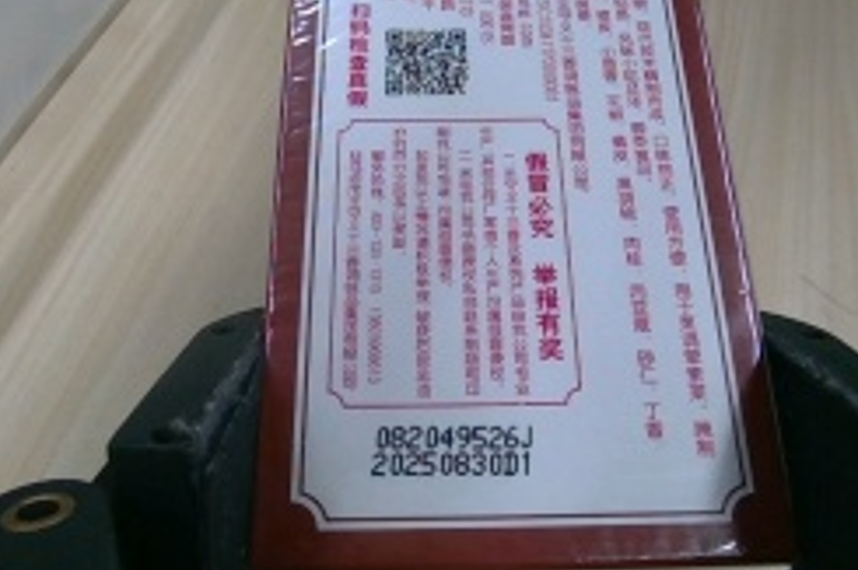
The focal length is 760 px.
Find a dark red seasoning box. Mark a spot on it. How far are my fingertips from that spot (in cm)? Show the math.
Where the fingertips would meet: pixel (506, 365), depth ≈ 11.4 cm
Dark red seasoning box: pixel (520, 428), depth ≈ 8.4 cm
Ahead = object depth - fingertip depth = 8.4 - 11.4 = -3.0 cm
Right of the fingertips ≈ -0.1 cm
Down from the fingertips ≈ 0.5 cm
Total distance = sqrt(ahead^2 + right^2 + down^2) = sqrt((-3.0)^2 + (-0.1)^2 + 0.5^2) = 3.0 cm
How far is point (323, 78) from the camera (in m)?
0.099
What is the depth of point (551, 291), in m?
0.089
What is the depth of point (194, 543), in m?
0.068
